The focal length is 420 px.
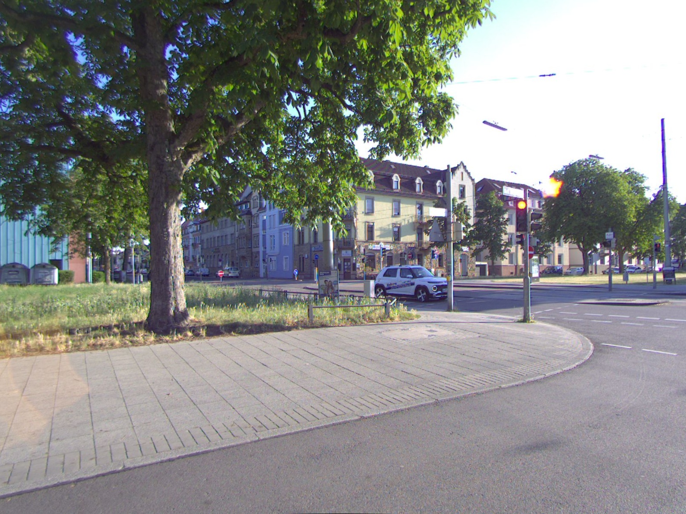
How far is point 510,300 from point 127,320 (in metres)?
13.5

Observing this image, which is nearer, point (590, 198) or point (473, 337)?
point (473, 337)

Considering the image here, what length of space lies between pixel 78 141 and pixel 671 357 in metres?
12.6

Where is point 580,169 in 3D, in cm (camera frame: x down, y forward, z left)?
(-1190, 5993, -3364)

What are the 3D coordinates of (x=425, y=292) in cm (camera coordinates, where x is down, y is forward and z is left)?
(152, 1871, -367)

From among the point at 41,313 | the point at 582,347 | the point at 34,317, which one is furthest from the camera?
the point at 41,313

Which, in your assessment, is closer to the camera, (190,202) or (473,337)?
(473,337)

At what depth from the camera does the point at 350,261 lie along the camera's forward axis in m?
55.8

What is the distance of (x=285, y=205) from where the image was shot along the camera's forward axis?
12.3 meters

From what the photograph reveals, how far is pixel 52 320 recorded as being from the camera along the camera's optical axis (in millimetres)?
8259

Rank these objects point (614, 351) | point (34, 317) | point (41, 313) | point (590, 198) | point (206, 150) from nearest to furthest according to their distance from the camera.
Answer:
point (614, 351) < point (206, 150) < point (34, 317) < point (41, 313) < point (590, 198)

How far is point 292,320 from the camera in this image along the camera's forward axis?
8.91 m

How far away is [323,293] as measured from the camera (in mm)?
13947

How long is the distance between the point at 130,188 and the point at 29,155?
284cm

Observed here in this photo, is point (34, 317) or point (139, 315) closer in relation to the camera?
point (139, 315)

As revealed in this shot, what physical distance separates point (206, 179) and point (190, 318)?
9.99 ft

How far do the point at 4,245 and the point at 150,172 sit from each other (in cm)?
3975

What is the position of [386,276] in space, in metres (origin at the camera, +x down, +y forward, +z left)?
(0.90, 20.13, -2.06)

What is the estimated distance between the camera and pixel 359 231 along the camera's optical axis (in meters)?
56.2

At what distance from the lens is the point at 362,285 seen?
552 inches

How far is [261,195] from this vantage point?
1282cm

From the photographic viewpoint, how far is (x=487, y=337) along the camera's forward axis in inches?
304

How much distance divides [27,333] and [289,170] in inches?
297
